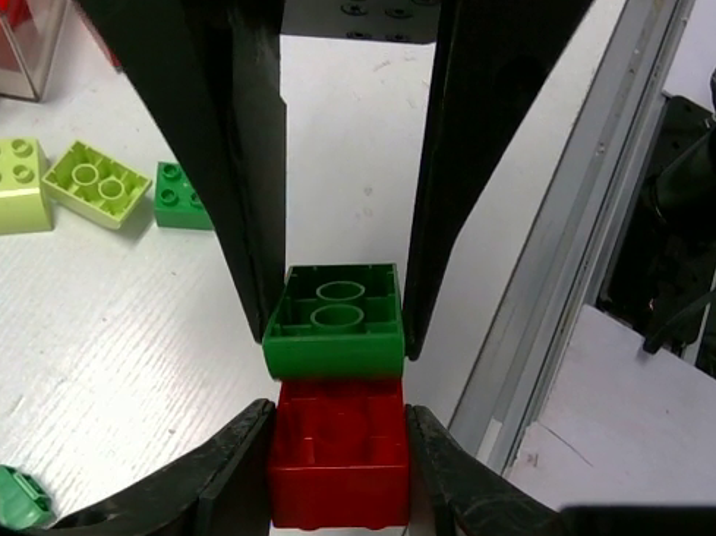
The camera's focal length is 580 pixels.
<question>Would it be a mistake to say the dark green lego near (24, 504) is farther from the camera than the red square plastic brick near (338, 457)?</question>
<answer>No.</answer>
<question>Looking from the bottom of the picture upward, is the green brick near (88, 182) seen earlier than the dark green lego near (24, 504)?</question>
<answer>No.</answer>
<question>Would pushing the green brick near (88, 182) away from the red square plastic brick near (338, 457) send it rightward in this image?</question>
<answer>No.</answer>
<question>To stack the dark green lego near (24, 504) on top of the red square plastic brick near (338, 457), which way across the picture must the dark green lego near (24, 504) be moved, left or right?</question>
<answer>Right.</answer>
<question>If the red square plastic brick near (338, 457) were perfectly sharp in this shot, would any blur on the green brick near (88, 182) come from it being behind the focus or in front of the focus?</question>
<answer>Behind the focus.</answer>
